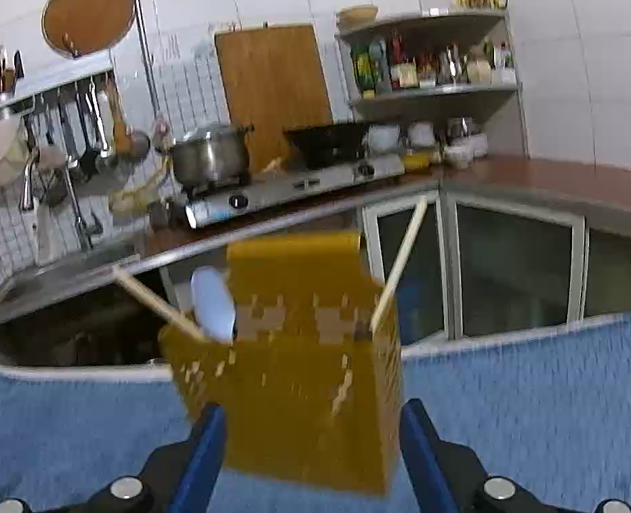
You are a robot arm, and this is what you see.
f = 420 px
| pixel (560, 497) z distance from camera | 0.215 m |
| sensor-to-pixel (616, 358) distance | 0.332 m |
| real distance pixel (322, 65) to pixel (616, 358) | 1.683 m |
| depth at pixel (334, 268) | 0.292 m |
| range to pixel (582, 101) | 1.271 m |
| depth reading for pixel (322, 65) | 1.703 m |
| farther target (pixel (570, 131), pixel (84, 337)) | pixel (570, 131) |
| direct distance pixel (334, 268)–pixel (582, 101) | 1.526 m |
